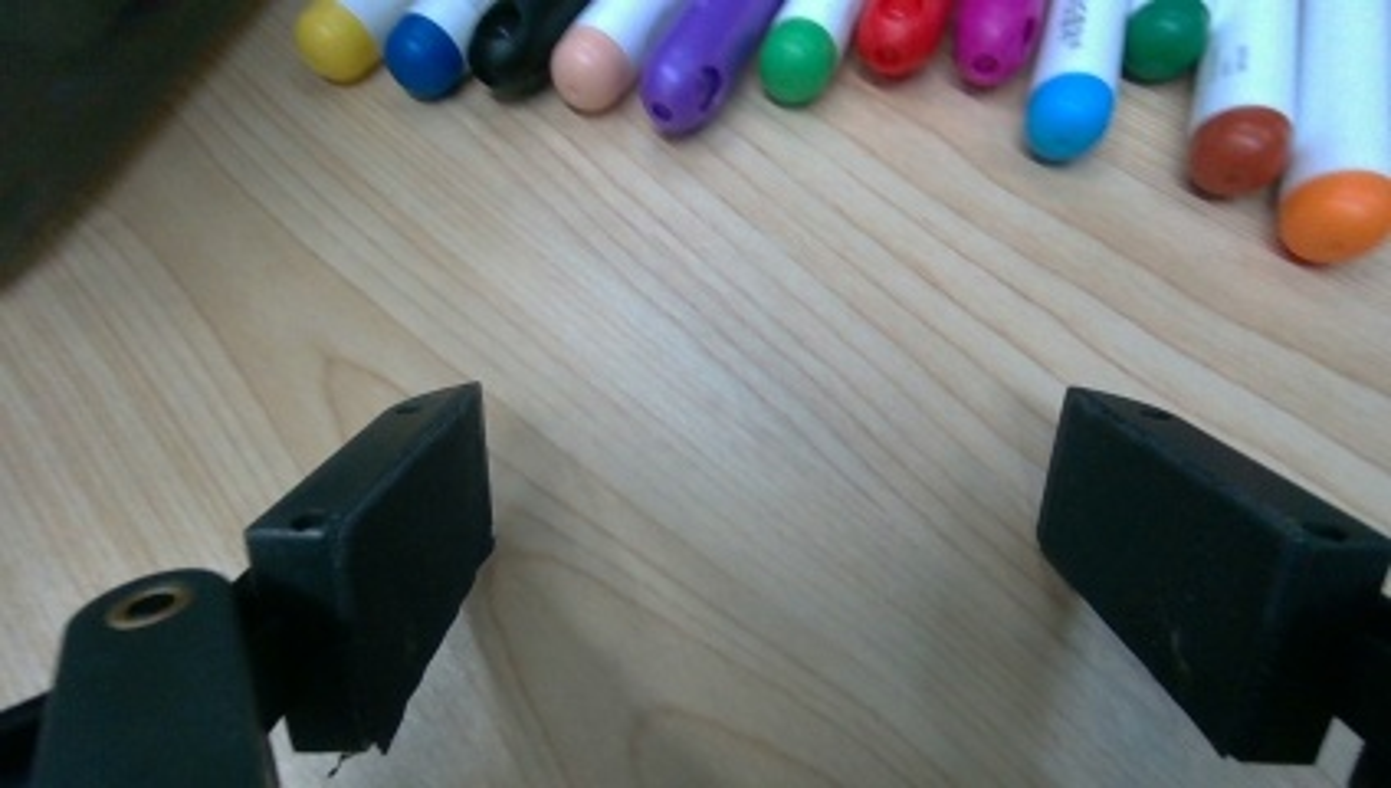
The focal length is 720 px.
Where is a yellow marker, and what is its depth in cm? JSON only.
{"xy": [349, 34], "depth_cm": 14.3}
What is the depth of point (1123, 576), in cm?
7.6
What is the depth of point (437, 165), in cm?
14.0
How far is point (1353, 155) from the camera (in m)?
0.117
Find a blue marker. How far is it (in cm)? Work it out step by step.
Location: (1087, 73)
Endpoints: (1034, 72), (1118, 87)
Size in the image = sqrt((1118 - 1034)**2 + (87 - 72)**2) = 85 px
Actual size ~ 1.5 cm
Distance from the camera = focal length * actual size / size in the image = 720 * 1.5 / 85 = 12.7 cm
